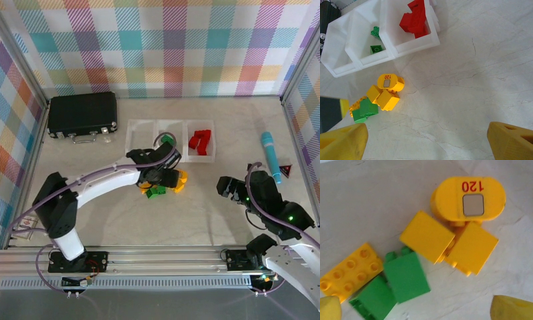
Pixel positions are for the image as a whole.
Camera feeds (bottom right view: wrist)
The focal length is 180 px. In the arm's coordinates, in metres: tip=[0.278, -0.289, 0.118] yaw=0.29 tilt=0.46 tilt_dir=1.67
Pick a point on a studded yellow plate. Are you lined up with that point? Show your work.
Studded yellow plate: pixel (351, 272)
Where the gripper would land: (407, 276)
Gap right in the image ≈ -0.052 m
Gap up in the image ≈ 0.000 m
Image right, in the arm's axes = (cos(yaw), sin(yaw)) = (cos(0.29), sin(0.29)) = (0.958, 0.286)
Image up, in the arm's axes = (-sin(yaw), cos(yaw)) = (-0.286, 0.958)
Move = gap right × image right + gap up × image up = -0.052 × (0.958, 0.286) + 0.000 × (-0.286, 0.958) = (-0.050, -0.015) m
Goal = tip + move = (0.278, -0.289) + (-0.050, -0.015) = (0.228, -0.304) m
Length of the move = √((-0.050)² + (-0.015)²) = 0.052 m
Lined up (within 0.02 m)? 0.052 ≥ 0.02, so no
